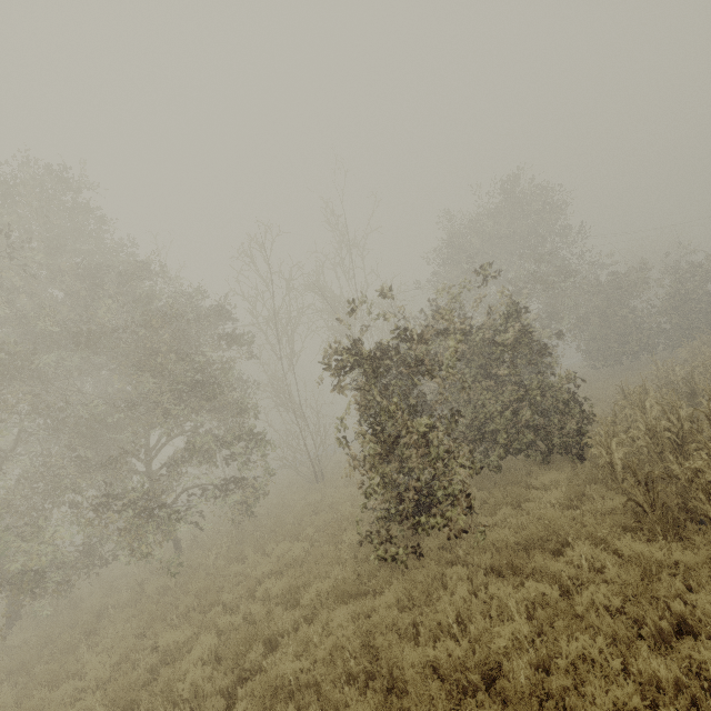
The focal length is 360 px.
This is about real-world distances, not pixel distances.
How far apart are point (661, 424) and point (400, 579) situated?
247 inches

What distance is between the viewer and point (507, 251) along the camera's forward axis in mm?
22859

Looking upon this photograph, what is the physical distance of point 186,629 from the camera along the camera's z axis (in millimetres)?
7859

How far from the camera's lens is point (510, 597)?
5.40 metres

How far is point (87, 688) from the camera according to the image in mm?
6855

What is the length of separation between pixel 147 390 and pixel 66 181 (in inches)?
349

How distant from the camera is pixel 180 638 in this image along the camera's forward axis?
719cm

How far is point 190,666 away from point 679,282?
87.2ft

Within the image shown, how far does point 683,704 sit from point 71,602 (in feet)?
53.7

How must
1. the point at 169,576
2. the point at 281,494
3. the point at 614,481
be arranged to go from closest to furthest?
the point at 614,481, the point at 169,576, the point at 281,494

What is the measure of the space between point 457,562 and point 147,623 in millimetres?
7777

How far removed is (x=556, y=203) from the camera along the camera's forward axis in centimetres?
2028

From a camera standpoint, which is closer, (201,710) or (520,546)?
(201,710)

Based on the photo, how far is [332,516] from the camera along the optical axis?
39.8ft

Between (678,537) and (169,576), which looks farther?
(169,576)

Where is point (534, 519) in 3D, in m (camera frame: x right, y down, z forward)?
(3.94, 3.60, 7.80)

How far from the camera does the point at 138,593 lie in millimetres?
11070

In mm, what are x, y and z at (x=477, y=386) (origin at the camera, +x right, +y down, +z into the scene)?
(3660, 919, 10695)

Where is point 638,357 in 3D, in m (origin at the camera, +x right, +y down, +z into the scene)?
(17.89, 0.11, 22.50)

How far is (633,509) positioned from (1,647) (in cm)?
1736

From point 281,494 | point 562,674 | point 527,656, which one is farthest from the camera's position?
point 281,494

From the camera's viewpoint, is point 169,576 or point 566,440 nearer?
point 566,440

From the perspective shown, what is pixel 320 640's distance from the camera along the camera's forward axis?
608 cm
